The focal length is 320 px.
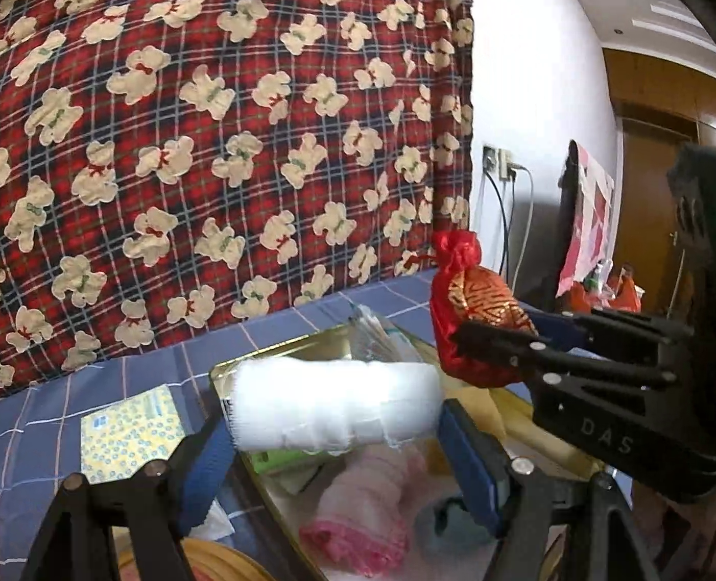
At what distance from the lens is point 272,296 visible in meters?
0.475

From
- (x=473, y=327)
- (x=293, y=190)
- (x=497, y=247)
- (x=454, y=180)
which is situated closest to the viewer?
(x=473, y=327)

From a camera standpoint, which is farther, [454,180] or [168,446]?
[454,180]

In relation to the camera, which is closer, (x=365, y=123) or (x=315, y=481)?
(x=315, y=481)

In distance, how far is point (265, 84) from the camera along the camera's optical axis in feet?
1.132

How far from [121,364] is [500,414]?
43.7 centimetres

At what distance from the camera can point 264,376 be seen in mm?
101

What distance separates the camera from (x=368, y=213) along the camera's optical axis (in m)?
0.528

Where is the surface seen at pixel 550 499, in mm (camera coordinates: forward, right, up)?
(54, 50, -50)

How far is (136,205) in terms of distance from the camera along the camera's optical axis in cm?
29.2

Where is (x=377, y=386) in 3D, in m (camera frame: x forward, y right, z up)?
(0.106, 0.007, -0.034)

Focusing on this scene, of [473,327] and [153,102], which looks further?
[153,102]

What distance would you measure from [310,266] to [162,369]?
0.908 ft

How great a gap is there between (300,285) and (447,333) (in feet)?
1.212

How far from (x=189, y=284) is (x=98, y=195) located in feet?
0.587

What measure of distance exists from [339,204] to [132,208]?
1.023 feet

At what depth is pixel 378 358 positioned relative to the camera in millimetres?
235

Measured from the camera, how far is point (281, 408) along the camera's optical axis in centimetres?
9.6

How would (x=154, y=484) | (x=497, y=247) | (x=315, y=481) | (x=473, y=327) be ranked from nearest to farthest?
(x=154, y=484), (x=473, y=327), (x=315, y=481), (x=497, y=247)

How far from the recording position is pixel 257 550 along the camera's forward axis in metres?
0.142

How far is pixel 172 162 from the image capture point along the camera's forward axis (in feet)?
1.003

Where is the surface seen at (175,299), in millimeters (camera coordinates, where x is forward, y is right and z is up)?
(373, -247, -7)

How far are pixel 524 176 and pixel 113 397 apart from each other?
1.057m
